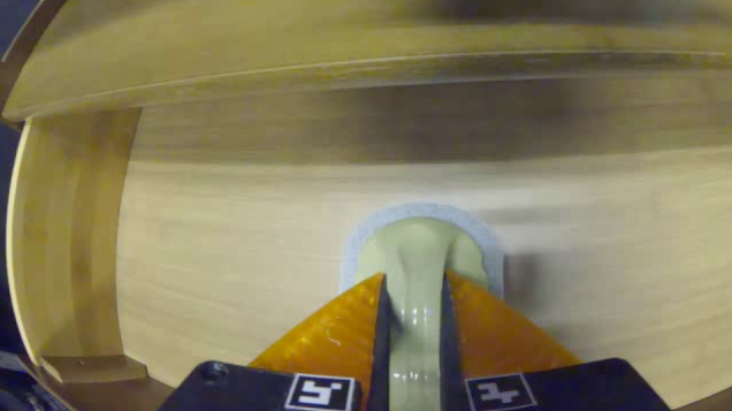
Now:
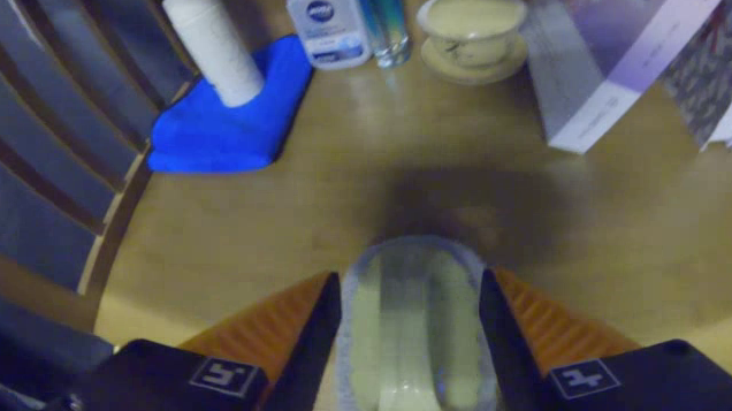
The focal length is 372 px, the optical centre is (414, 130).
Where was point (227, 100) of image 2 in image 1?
out of view
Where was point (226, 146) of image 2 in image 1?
out of view
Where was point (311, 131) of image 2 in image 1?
out of view
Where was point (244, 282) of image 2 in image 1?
out of view
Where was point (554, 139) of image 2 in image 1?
out of view
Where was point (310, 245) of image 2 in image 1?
out of view
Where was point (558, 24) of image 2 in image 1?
out of view
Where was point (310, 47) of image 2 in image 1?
out of view
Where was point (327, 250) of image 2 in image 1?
out of view
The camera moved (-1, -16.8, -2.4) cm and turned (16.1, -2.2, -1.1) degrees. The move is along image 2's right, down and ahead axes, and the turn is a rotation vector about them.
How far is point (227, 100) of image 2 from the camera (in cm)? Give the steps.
In image 1: out of view, so can't triangulate
Depth: about 29.2 cm
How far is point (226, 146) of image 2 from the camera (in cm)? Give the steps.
In image 1: out of view, so can't triangulate
Depth: about 26.0 cm
